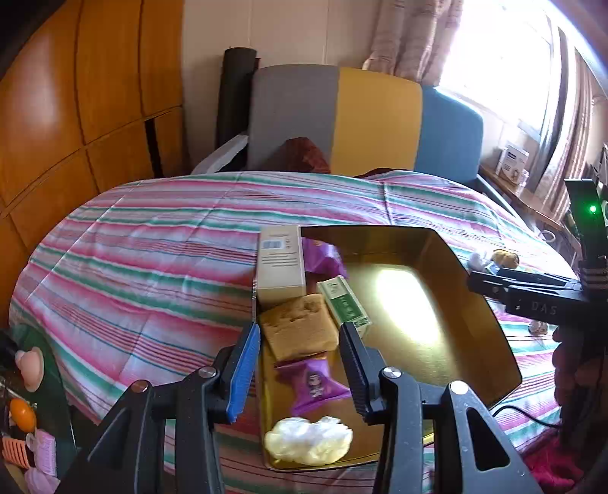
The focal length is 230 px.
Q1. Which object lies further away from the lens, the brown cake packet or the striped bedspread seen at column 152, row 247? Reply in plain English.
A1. Of the two, the brown cake packet and the striped bedspread, the farther is the striped bedspread.

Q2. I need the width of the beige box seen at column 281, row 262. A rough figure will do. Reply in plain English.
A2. A gripper closing on the beige box seen at column 281, row 262 needs an opening of about 2 inches.

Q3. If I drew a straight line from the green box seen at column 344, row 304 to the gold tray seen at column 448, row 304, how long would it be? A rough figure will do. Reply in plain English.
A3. Straight-line distance, the green box seen at column 344, row 304 to the gold tray: 7 inches.

